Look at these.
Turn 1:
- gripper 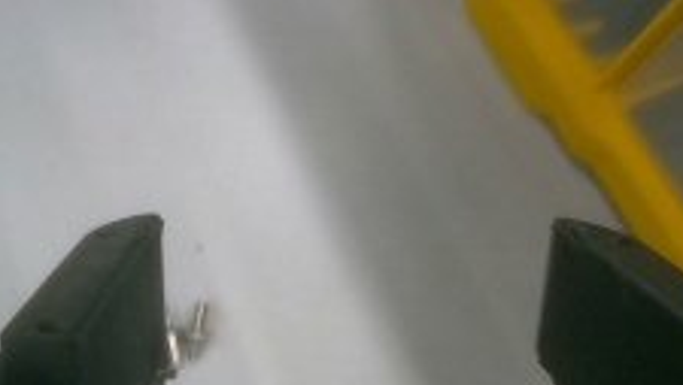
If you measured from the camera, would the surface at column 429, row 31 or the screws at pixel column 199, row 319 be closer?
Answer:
Closer: the screws at pixel column 199, row 319
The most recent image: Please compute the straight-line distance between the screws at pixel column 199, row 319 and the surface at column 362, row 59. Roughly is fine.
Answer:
approx 0.12 m
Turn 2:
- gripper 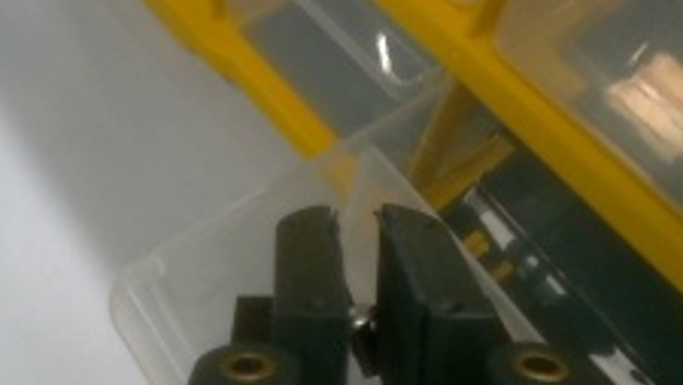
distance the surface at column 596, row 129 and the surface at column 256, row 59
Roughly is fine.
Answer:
~0.16 m
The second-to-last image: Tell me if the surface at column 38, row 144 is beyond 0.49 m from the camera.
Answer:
No
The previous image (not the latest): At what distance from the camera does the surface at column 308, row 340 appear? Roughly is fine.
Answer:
0.20 m.
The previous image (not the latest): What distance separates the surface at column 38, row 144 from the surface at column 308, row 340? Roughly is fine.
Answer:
I get 0.11 m.
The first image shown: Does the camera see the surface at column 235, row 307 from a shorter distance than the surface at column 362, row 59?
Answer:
Yes
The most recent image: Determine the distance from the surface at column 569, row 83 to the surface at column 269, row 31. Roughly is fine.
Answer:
Estimated: 0.15 m.
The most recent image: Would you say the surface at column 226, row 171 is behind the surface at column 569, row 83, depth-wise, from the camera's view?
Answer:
Yes
